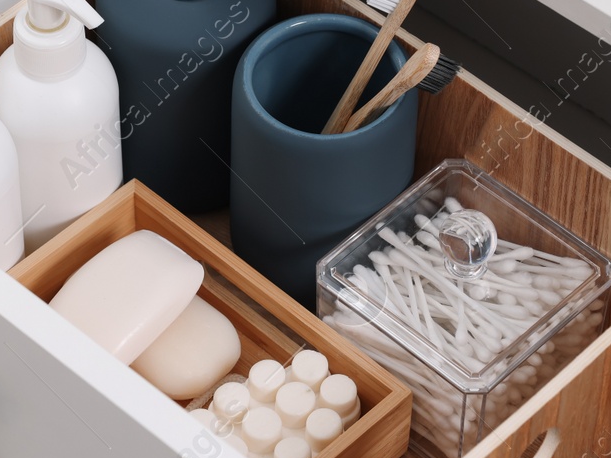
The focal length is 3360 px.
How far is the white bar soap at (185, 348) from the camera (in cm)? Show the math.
Edge pixels: (226, 318), (160, 389)
True span ≈ 4.2 cm
Apparent span = √((226 − 160)² + (389 − 318)²) = 97 px
Depth = focal length × true span ÷ apparent span = 3360 × 4.2 ÷ 97 = 145.5 cm
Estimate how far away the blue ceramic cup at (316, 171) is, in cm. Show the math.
Edge pixels: (313, 14), (313, 309)
True span ≈ 12.6 cm
Apparent span = 309 − 14 = 295 px
Depth = focal length × true span ÷ apparent span = 3360 × 12.6 ÷ 295 = 143.5 cm
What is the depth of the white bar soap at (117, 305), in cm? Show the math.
Edge pixels: (170, 241), (91, 338)
True span ≈ 5.3 cm
Apparent span = √((170 − 91)² + (338 − 241)²) = 125 px
Depth = focal length × true span ÷ apparent span = 3360 × 5.3 ÷ 125 = 142.5 cm
